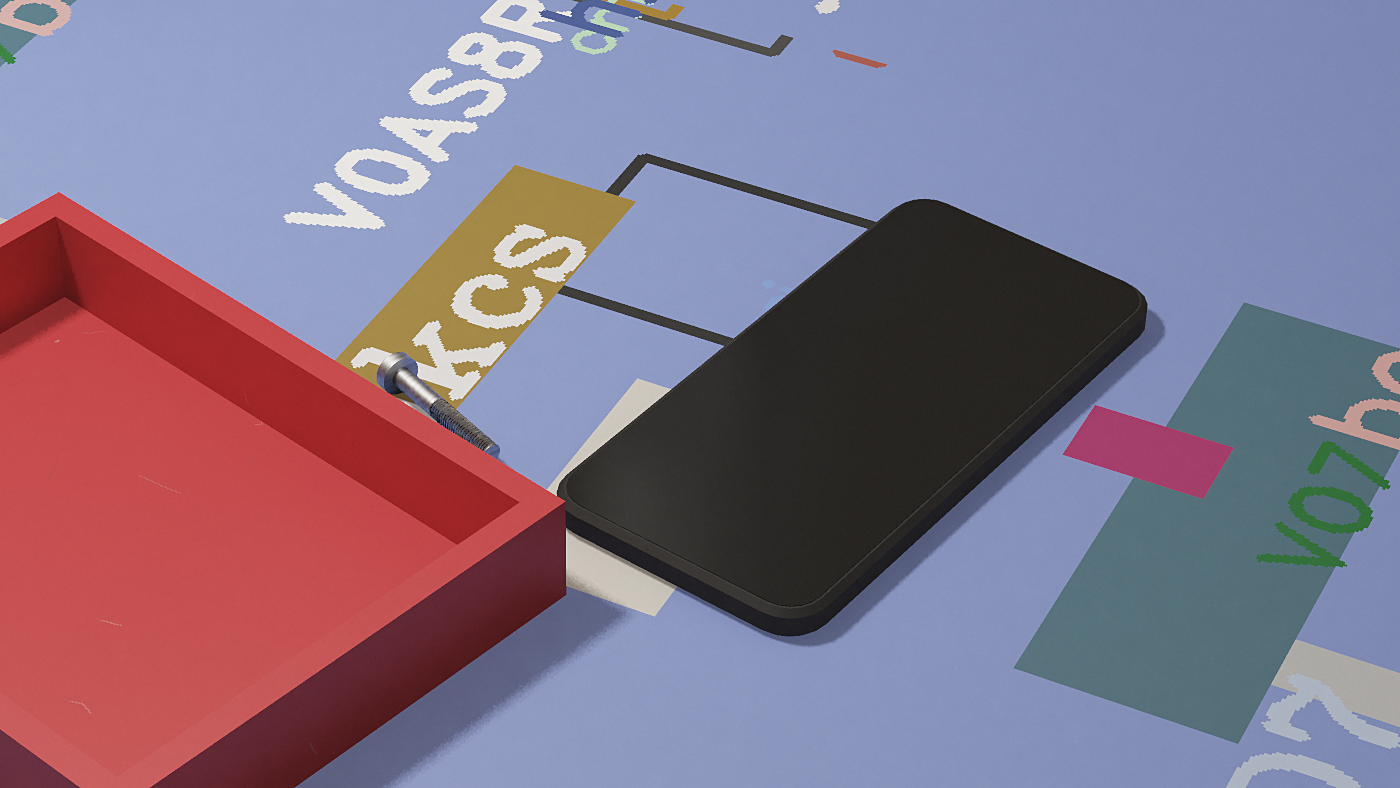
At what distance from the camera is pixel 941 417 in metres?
0.85

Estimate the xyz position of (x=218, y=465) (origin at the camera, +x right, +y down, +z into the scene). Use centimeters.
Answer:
(-10.6, 1.6, 84.0)

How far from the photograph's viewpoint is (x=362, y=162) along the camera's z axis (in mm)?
936

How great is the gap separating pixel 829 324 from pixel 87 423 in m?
0.17

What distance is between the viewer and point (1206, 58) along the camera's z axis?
3.206 feet

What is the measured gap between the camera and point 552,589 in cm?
80.8

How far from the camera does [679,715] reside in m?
0.79

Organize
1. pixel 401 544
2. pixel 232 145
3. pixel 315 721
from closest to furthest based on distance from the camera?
pixel 315 721 → pixel 401 544 → pixel 232 145

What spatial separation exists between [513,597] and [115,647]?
8.3cm

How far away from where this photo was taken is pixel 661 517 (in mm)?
821

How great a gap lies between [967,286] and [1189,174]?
8.2 centimetres

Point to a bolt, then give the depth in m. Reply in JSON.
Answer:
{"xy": [407, 382], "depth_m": 0.858}

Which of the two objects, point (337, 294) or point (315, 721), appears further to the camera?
point (337, 294)

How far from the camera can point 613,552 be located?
2.695 feet

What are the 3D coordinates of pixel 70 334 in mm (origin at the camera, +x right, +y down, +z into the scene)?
(-145, -14, 876)

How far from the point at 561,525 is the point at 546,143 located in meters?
0.17

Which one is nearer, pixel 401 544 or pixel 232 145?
pixel 401 544

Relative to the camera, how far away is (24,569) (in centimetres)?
81.2
